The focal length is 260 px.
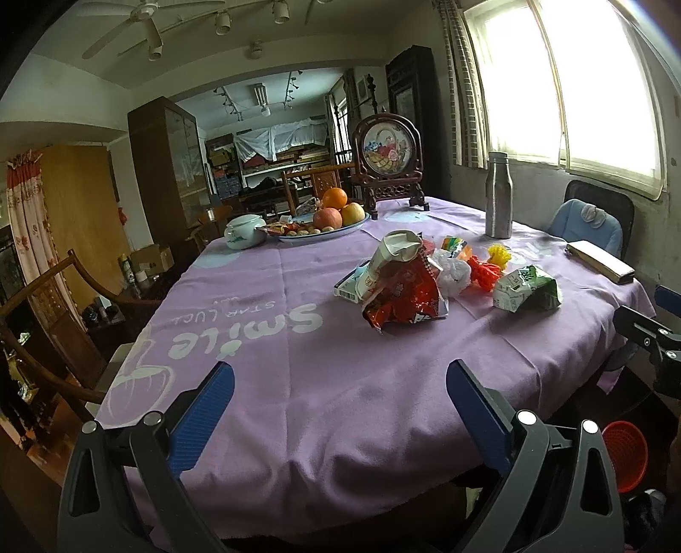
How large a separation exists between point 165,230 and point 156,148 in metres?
0.85

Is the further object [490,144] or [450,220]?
[490,144]

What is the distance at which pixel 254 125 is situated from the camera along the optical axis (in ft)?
14.17

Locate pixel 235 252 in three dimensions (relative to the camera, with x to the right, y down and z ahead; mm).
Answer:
(-322, -113, 741)

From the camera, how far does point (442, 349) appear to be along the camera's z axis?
0.846 feet

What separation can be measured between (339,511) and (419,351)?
0.598ft

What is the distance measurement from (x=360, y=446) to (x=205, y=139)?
230.34 inches

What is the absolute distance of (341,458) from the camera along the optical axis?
0.17 m

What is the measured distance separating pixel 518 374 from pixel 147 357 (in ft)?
1.59

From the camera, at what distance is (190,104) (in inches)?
100.09

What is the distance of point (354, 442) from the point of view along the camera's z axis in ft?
0.59

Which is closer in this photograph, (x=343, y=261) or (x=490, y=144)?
(x=343, y=261)

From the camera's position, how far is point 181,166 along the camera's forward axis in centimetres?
214.6

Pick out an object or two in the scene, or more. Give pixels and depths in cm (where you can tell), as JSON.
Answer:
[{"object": "red basket", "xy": [623, 453]}, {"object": "crushed white carton", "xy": [396, 251], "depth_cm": 29.0}, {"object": "red snack bag", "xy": [402, 298], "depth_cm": 31.2}, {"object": "green-white packet", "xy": [527, 292], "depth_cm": 25.8}, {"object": "white plastic wad", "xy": [453, 272], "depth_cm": 35.1}, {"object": "fruit plate", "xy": [323, 223], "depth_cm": 72.3}]

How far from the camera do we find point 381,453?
170 mm

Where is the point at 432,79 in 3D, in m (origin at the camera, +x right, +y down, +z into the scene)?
(0.710, -1.639, 1.456)

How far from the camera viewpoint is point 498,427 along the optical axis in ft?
0.21
